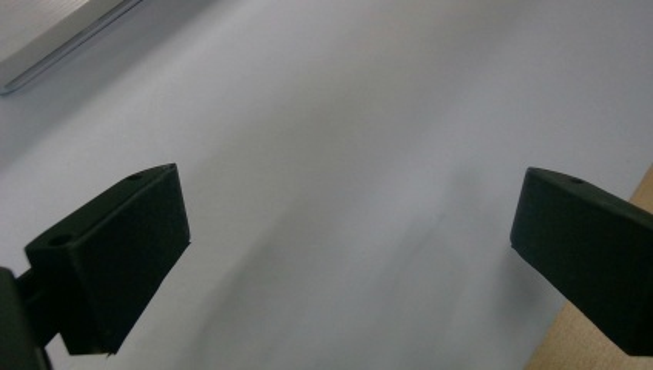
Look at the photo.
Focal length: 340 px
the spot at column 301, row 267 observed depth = 0.119 m
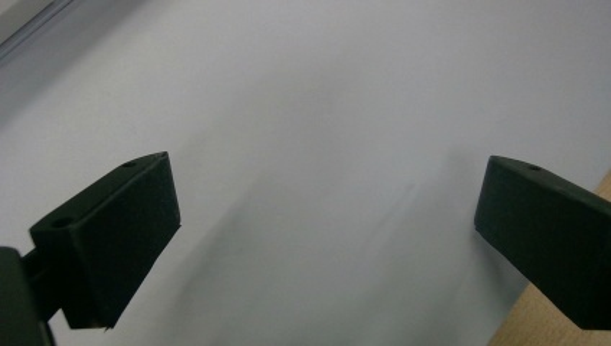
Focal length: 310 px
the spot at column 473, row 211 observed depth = 0.106 m
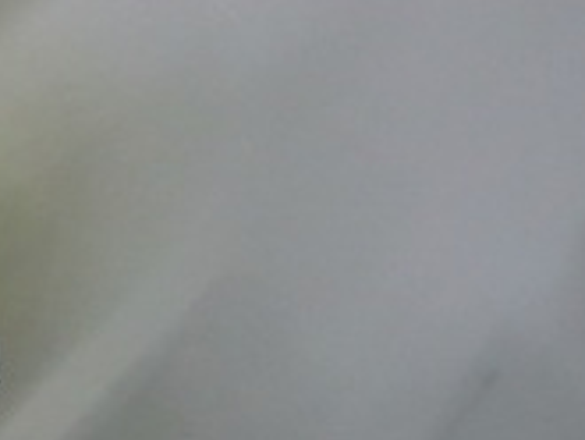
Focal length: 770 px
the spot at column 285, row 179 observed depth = 0.138 m
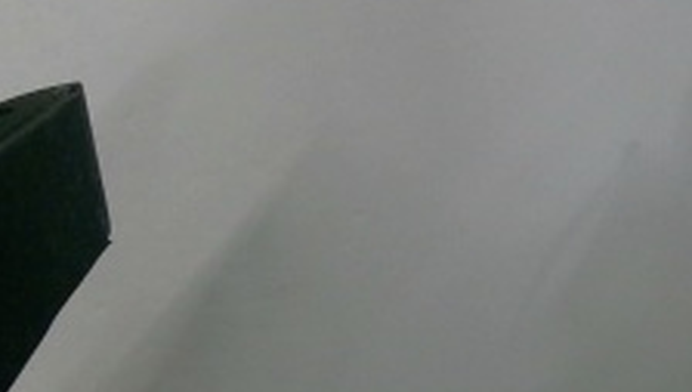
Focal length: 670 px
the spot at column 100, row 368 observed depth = 0.122 m
